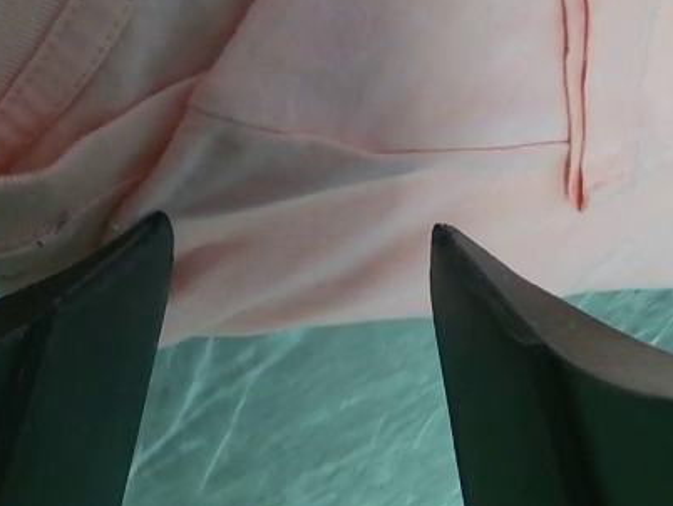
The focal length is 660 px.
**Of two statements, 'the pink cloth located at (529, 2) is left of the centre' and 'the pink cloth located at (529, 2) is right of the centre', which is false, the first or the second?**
the first

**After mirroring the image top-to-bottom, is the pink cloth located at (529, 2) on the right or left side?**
right

